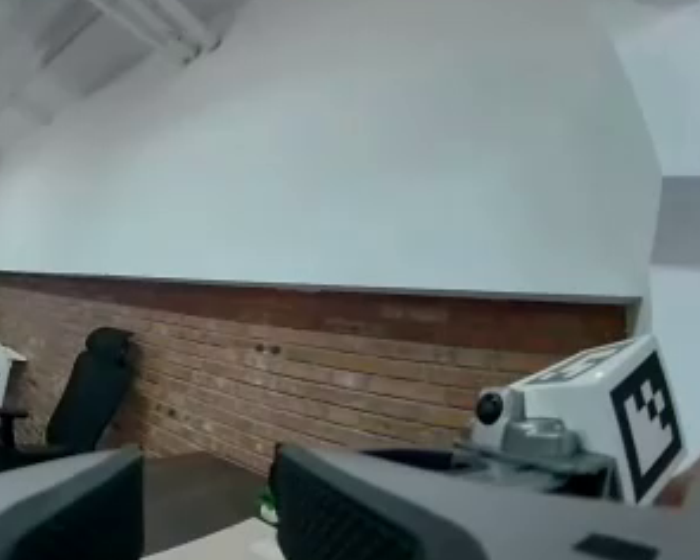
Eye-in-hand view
How far is pixel column 27, row 352 from me, looking through this camera?
[A] 1.22 metres
[B] 1.91 metres

B

In this image, which is closer: pixel column 10, row 480 or pixel column 181, row 195?
[A] pixel column 10, row 480
[B] pixel column 181, row 195

A

Where along the depth axis is pixel column 383, row 77, counting from the camera?
[A] 2.11 metres
[B] 3.59 metres
[C] 6.13 metres
[D] 1.23 metres

D

